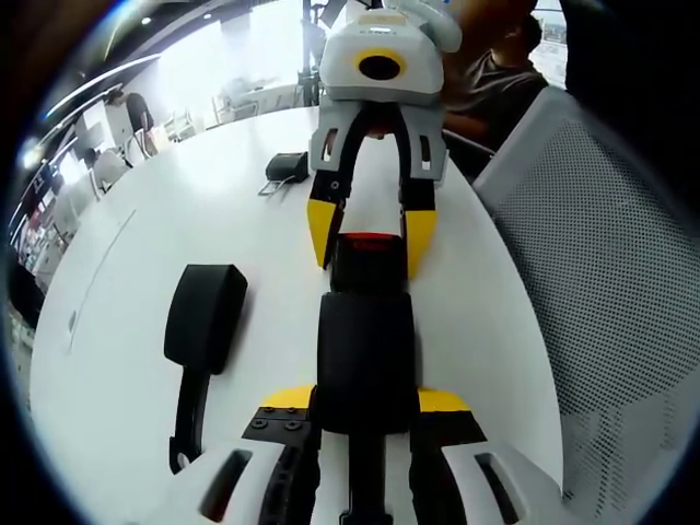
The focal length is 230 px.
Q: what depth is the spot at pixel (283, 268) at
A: roughly 17 centimeters
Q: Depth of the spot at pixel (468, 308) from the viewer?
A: roughly 15 centimeters
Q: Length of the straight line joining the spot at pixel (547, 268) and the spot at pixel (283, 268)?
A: roughly 24 centimeters
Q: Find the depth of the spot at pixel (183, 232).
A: roughly 20 centimeters
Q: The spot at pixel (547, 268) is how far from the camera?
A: roughly 17 centimeters
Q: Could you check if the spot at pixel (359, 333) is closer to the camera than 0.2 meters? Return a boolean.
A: true
